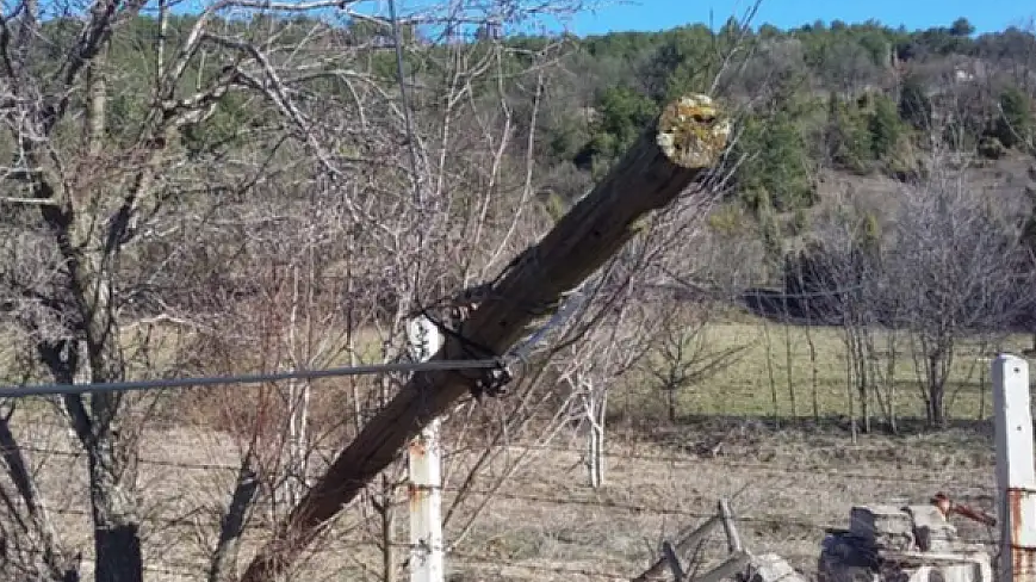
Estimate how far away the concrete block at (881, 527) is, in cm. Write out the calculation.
Opposite edges: (848, 527), (913, 527)
Real size ≈ 38.3 cm
Apparent size = 913 − 848 = 65 px
Focal length ≈ 1280 px
Depth = focal length × real size ÷ apparent size = 1280 × 38.3 ÷ 65 = 754.2 cm
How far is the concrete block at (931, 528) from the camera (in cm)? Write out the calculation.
Opposite edges: (905, 506), (954, 547)
Real size ≈ 38.0 cm
Apparent size = √((954 − 905)² + (547 − 506)²) = 64 px
Depth = focal length × real size ÷ apparent size = 1280 × 38.0 ÷ 64 = 760.0 cm
